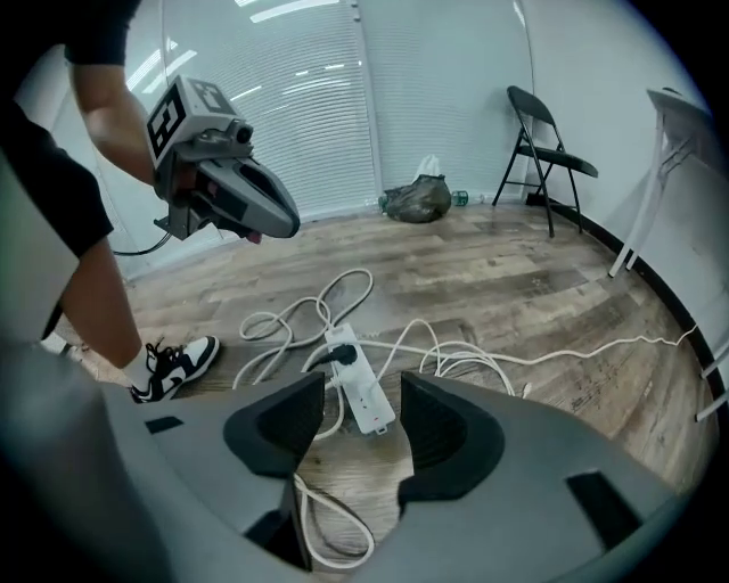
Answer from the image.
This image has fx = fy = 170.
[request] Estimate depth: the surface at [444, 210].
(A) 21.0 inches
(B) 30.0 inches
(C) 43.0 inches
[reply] (B)
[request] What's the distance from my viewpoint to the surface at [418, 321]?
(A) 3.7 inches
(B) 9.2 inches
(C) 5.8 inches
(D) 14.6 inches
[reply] (D)
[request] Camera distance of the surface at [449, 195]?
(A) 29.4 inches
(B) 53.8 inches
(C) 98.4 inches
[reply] (A)
